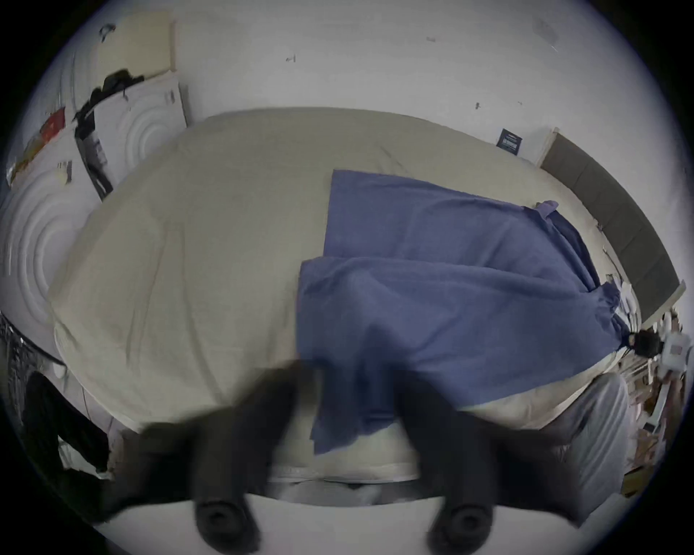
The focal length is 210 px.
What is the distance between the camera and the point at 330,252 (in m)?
0.216

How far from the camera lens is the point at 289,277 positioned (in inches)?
7.75

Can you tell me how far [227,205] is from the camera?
0.254 metres

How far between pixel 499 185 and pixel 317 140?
18.29 inches

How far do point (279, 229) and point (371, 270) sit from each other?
0.401 feet

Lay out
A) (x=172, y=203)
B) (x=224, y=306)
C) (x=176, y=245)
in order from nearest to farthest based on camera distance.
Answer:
(x=224, y=306), (x=176, y=245), (x=172, y=203)

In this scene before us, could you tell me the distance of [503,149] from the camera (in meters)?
0.805

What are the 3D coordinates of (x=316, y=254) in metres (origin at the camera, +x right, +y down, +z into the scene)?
(-0.032, -0.025, 0.214)

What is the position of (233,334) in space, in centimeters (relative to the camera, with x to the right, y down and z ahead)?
(-10.1, 5.0, 16.0)

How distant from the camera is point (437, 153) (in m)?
0.436

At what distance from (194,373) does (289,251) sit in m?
0.157

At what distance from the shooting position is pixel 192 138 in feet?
1.562

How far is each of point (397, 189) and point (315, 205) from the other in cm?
12.7

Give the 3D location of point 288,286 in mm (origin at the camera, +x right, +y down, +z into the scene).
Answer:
(-57, 7, 191)

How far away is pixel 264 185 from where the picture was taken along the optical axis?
0.284 m

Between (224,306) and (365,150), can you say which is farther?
(365,150)

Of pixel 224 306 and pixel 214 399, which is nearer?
pixel 214 399

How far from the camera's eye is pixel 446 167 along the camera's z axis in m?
0.387

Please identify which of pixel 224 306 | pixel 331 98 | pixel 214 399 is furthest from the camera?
pixel 331 98

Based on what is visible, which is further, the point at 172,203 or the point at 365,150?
the point at 365,150

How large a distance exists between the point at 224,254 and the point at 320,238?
114 millimetres

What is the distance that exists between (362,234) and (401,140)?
415mm

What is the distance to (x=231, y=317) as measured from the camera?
16.9 centimetres
